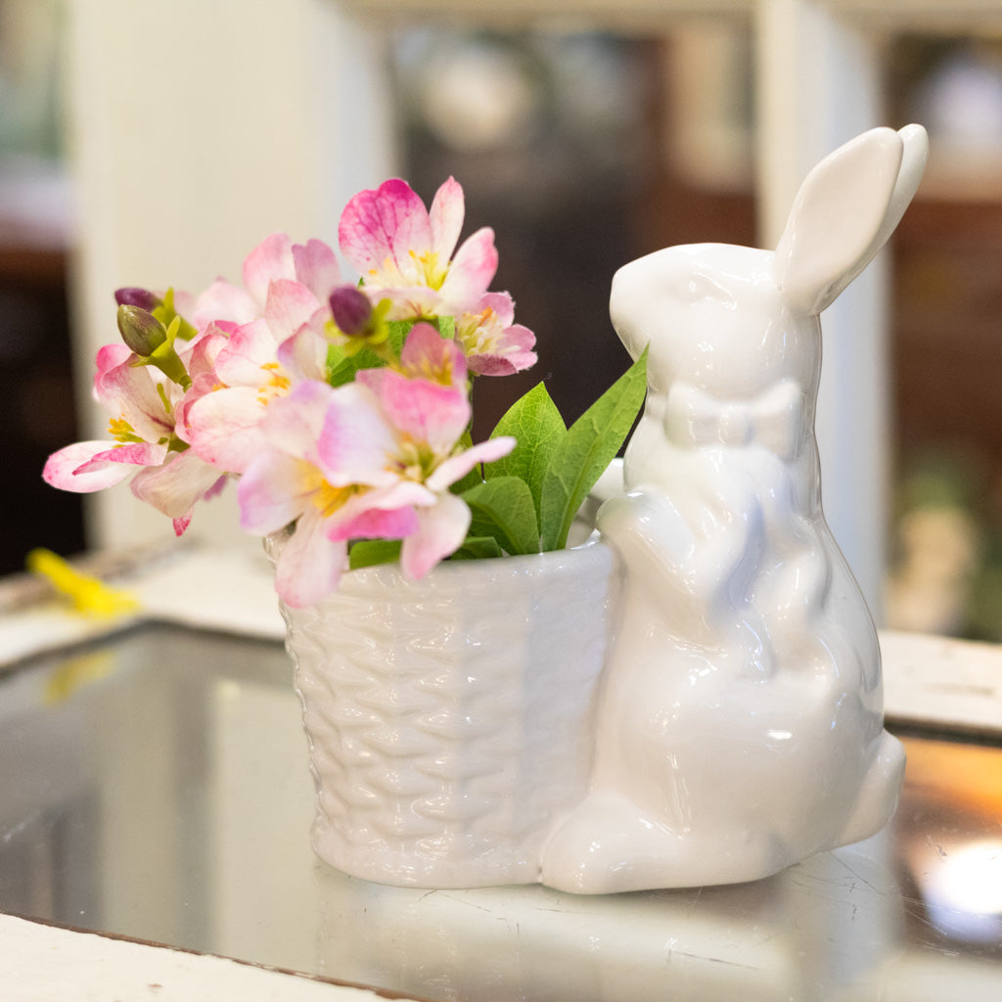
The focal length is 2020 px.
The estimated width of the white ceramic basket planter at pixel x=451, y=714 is 0.09 m.
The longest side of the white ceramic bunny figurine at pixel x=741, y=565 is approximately 0.19 m.
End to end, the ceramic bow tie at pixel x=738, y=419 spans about 0.04 m.
